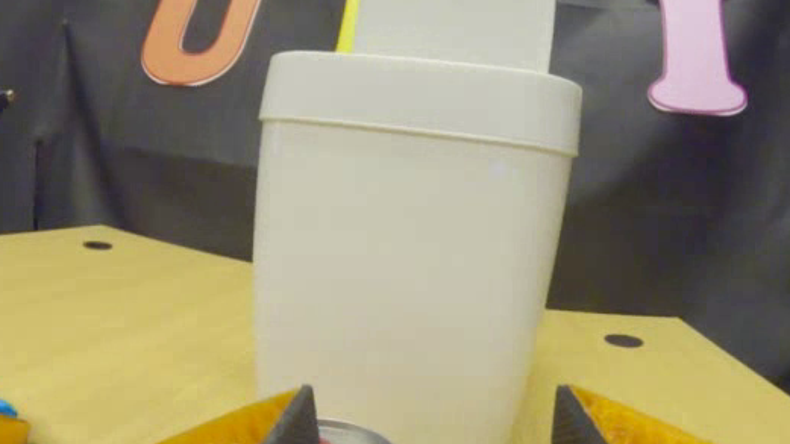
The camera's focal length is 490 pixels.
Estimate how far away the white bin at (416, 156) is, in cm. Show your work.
True size ≈ 18.1 cm
Edge pixels: (258, 191), (561, 212)
Apparent size = √((561 − 258)² + (212 − 191)²) = 304 px
Distance from the camera = focal length × true size ÷ apparent size = 490 × 18.1 ÷ 304 = 29.2 cm
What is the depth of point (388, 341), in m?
0.281
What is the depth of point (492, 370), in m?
0.282
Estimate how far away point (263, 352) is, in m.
0.289
